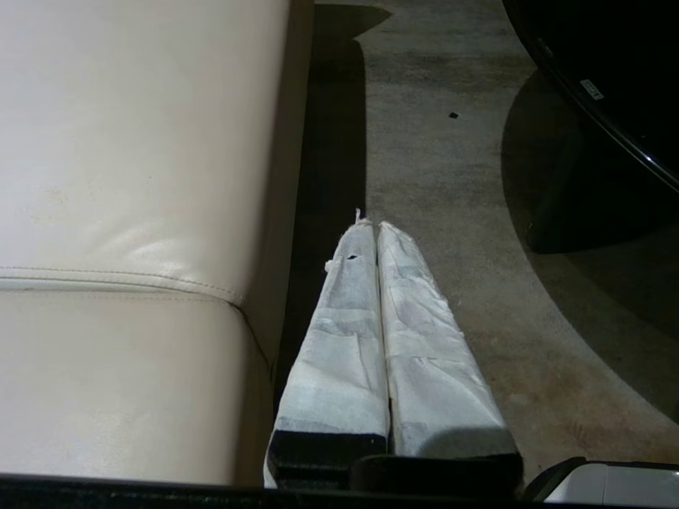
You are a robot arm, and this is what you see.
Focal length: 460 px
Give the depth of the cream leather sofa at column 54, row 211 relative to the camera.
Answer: 33.6 centimeters
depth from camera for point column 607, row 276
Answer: 79.0 centimeters
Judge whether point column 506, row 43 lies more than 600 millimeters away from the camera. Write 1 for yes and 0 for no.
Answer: 1
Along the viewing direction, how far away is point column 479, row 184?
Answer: 88.6 centimeters
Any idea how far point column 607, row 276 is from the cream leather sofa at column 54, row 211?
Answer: 81.4 centimeters
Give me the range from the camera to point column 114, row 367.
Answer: 27.9 centimeters
